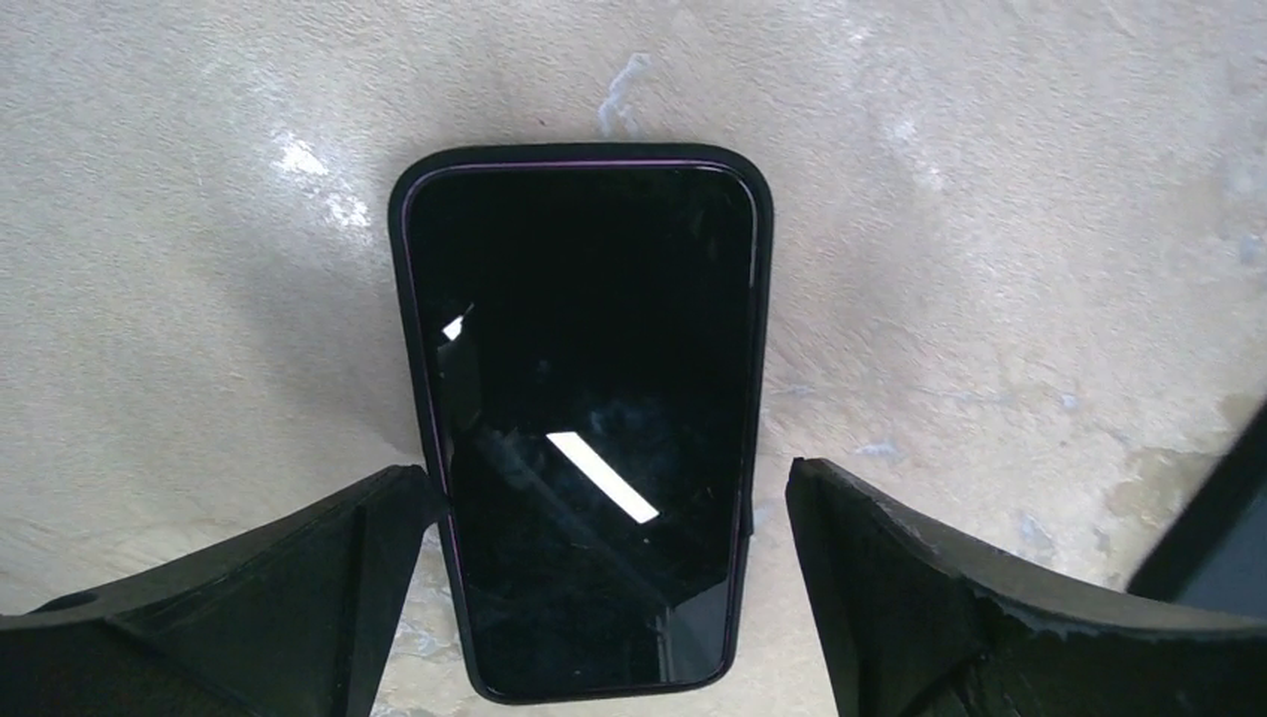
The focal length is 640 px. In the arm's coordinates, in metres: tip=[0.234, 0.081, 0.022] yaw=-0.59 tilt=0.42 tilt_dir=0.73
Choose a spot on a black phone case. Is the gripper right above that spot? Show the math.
Black phone case: pixel (520, 157)
Where the gripper would land: (608, 469)
Gap right in the picture ≈ -0.016 m
Gap up in the picture ≈ 0.070 m
Picture right, in the arm's axes = (cos(yaw), sin(yaw)) = (cos(-0.59), sin(-0.59)) = (0.831, -0.556)
Picture up, in the arm's axes = (-sin(yaw), cos(yaw)) = (0.556, 0.831)
Move = gap right × picture right + gap up × picture up = -0.016 × (0.831, -0.556) + 0.070 × (0.556, 0.831) = (0.026, 0.067) m
Target = tip + move = (0.234, 0.081) + (0.026, 0.067) = (0.260, 0.148) m
Distance to move = √(0.026² + 0.067²) = 0.072 m
Lined up (within 0.02 m)? 0.072 ≥ 0.02, so no
